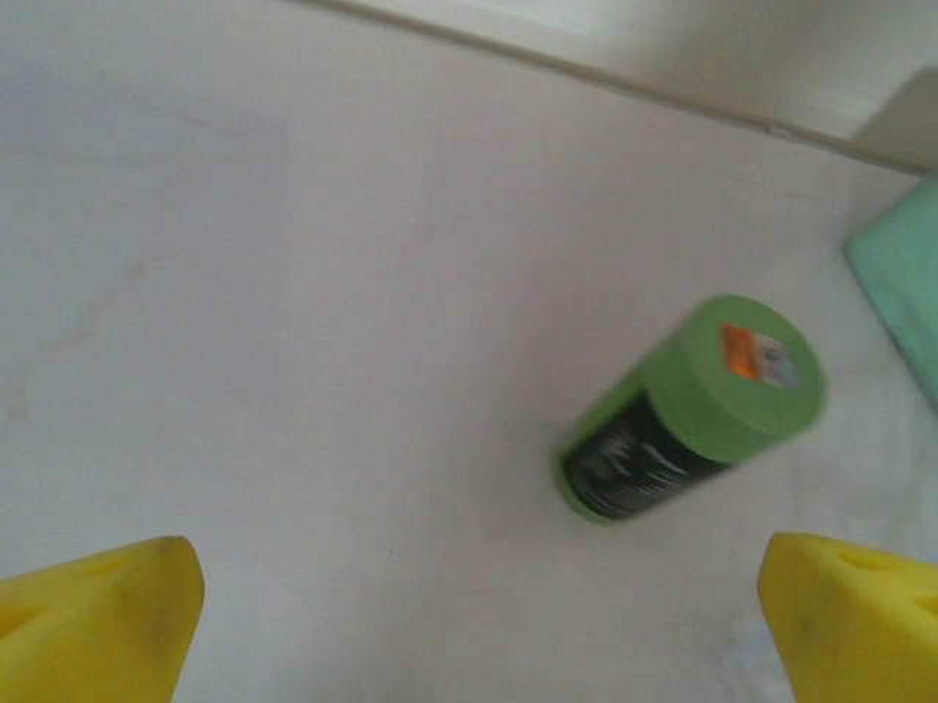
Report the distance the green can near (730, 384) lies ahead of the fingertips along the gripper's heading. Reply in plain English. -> Along where the gripper points, the separation between its tips and the green can near (730, 384) is 7.6 cm.
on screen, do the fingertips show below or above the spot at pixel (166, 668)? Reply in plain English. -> The fingertips appear above the spot at pixel (166, 668) in the image.
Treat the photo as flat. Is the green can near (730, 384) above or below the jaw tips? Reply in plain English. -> In the photo, the green can near (730, 384) is above the jaw tips.
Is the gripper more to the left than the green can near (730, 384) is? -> Yes
